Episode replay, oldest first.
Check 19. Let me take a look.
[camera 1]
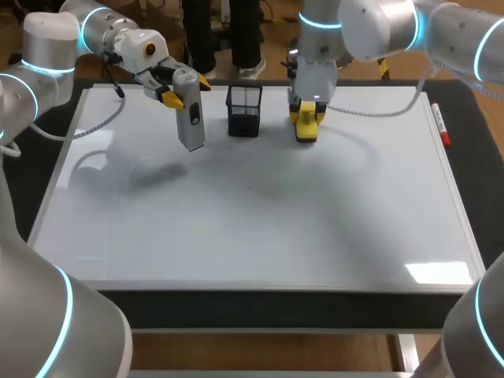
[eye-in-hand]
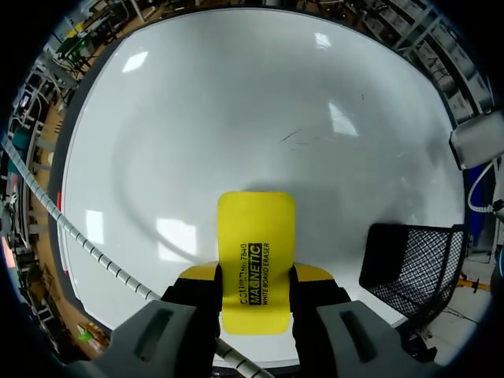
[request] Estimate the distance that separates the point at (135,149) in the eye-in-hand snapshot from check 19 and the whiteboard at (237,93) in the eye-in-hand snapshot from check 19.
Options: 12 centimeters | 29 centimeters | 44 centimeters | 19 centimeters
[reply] 12 centimeters
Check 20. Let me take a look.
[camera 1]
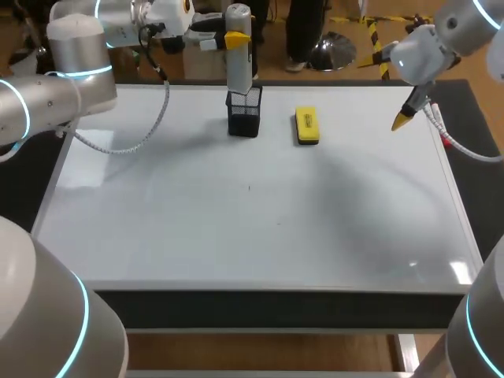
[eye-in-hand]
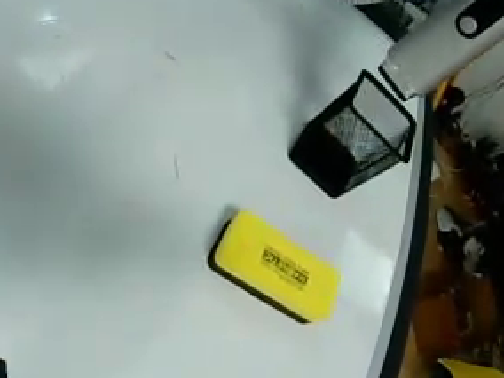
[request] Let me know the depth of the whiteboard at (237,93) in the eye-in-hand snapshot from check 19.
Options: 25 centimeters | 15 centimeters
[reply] 15 centimeters
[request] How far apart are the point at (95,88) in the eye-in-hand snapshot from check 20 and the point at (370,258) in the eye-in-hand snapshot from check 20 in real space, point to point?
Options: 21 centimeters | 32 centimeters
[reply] 32 centimeters
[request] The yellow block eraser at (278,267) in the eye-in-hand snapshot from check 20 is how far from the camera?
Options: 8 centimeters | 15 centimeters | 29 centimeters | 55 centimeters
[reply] 29 centimeters
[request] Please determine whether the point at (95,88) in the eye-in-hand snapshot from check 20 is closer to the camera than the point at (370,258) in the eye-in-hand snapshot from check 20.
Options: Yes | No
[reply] Yes
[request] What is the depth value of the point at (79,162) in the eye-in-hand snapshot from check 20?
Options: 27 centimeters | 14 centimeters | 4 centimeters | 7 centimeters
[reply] 27 centimeters
